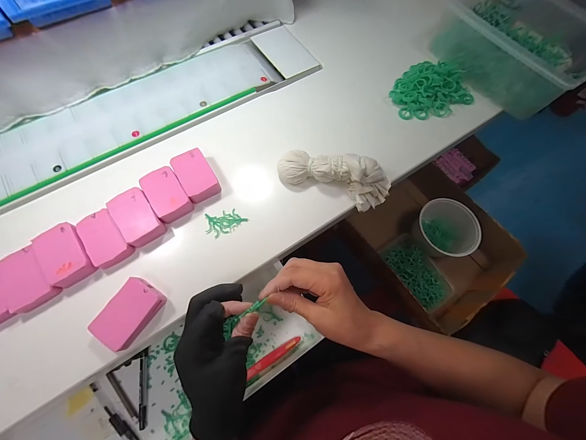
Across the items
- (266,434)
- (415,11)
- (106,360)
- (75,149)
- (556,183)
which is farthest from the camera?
(556,183)

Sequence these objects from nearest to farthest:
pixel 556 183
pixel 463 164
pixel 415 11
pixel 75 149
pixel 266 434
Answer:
pixel 266 434
pixel 75 149
pixel 415 11
pixel 556 183
pixel 463 164

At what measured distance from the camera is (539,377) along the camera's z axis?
0.26m

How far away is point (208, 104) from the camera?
0.42m

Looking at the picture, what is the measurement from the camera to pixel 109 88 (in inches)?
16.54

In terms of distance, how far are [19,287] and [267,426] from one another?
0.36 metres

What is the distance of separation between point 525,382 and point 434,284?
1.032 feet

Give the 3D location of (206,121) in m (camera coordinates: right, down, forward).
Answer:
(-0.140, -0.159, 0.408)

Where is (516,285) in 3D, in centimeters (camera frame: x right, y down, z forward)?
(103.3, 30.3, 116.6)

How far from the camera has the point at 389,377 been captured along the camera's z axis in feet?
1.01

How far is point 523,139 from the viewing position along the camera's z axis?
106.3cm

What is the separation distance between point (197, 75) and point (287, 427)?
21.66 inches

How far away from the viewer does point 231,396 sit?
0.746 feet

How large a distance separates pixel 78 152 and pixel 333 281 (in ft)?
1.35

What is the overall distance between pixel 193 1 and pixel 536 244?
143.8cm

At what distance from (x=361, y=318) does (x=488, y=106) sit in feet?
1.51

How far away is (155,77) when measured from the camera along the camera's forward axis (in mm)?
426

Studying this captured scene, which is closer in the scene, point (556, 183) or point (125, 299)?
point (125, 299)

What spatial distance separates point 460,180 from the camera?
47.15 inches

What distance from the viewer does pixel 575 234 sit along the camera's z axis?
89.2 cm

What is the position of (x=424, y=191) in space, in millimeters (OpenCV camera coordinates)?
(354, -77, 680)

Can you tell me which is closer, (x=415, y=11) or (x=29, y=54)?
(x=29, y=54)

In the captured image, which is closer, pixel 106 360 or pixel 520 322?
pixel 106 360
